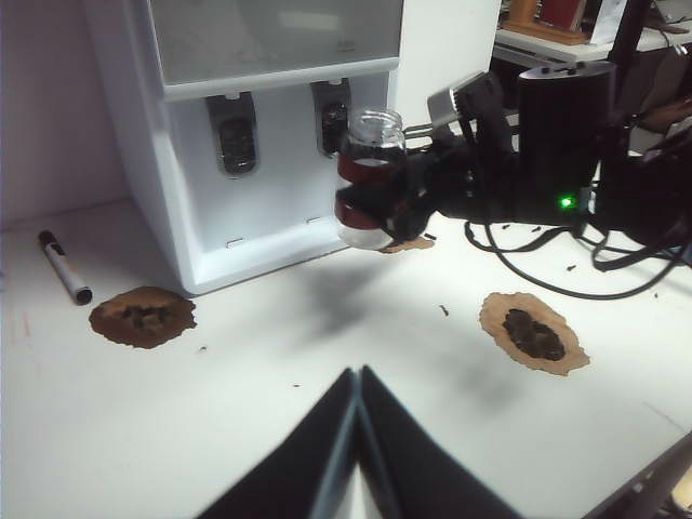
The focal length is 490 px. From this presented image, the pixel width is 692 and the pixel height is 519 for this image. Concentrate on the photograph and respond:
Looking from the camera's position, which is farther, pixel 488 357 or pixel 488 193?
pixel 488 357

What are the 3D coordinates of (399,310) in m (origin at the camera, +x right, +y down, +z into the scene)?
(0.046, 0.052, 0.518)

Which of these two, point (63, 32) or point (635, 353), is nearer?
point (635, 353)

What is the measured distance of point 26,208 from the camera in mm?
649

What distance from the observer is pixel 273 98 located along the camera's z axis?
486 millimetres

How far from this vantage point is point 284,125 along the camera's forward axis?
20.26 inches

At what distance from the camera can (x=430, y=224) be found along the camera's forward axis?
25.87 inches

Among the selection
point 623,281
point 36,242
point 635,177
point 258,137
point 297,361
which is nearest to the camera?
point 635,177

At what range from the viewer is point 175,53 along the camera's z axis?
37.9 cm

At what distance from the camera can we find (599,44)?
1432mm

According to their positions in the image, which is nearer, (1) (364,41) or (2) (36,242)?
(1) (364,41)

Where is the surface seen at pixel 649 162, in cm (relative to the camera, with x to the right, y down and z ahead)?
(19.4, -6.5, 32.6)

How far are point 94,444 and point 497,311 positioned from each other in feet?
1.281

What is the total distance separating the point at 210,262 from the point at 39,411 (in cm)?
21.2

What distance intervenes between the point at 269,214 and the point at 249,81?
0.190m

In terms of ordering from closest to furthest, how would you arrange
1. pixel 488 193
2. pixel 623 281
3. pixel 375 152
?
pixel 488 193 → pixel 375 152 → pixel 623 281

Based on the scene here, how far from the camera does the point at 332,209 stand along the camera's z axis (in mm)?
626

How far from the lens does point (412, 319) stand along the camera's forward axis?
50.8cm

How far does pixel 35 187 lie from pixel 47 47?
17.8 cm

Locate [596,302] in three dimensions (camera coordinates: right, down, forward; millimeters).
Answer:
(261, 44, 534)

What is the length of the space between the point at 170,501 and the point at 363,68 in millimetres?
397

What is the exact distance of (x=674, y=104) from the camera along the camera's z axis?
2124 mm

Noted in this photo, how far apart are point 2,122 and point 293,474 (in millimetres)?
695
